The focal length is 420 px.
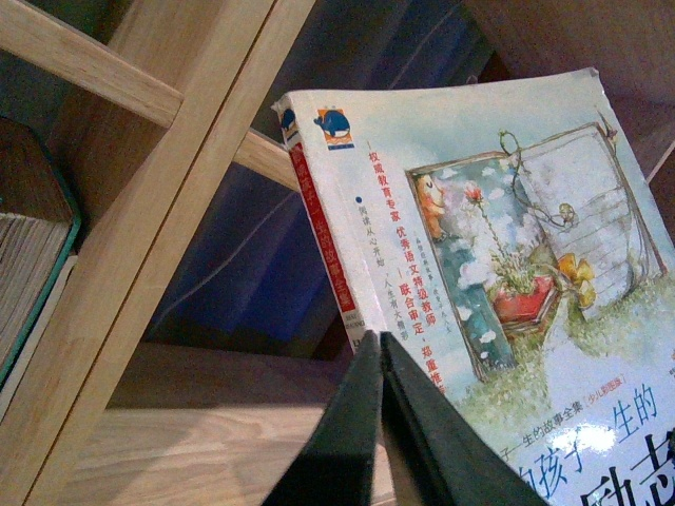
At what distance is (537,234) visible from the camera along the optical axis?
0.153m

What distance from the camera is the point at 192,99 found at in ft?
0.624

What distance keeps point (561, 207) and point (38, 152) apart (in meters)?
0.329

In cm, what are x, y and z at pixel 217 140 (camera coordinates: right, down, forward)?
(-5.9, -5.8, 20.6)

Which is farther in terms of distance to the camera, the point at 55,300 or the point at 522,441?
the point at 55,300

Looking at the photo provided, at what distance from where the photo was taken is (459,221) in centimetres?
13.7

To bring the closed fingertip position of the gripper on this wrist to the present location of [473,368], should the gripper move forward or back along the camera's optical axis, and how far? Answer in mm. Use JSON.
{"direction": "forward", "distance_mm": 23}

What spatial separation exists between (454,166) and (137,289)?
17.0 centimetres

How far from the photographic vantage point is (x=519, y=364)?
134 mm

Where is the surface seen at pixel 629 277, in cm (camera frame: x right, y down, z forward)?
(11.9, 0.8, 17.0)

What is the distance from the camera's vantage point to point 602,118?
18.9 centimetres

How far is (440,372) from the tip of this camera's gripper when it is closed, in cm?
2.9

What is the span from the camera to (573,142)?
0.175 meters

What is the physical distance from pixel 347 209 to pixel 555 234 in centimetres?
8.9

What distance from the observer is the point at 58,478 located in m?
0.248

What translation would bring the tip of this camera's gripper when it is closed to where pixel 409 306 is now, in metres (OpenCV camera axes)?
(0.012, -0.008, 0.017)

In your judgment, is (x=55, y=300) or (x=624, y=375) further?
(x=55, y=300)

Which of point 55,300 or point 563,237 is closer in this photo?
point 563,237

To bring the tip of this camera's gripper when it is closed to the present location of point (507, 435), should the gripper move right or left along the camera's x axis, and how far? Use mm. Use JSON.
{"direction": "right", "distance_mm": 42}

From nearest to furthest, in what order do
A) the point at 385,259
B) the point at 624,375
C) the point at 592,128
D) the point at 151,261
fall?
the point at 385,259 → the point at 624,375 → the point at 592,128 → the point at 151,261

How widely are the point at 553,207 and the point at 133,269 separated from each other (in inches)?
7.68

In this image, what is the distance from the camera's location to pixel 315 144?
0.391 feet

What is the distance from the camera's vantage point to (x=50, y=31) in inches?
5.99

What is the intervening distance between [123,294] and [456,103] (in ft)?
0.598

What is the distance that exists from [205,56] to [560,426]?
0.663 feet

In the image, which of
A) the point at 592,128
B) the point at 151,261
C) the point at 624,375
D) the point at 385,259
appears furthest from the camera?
the point at 151,261

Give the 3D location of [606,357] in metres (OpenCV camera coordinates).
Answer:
(0.099, 0.036, 0.153)
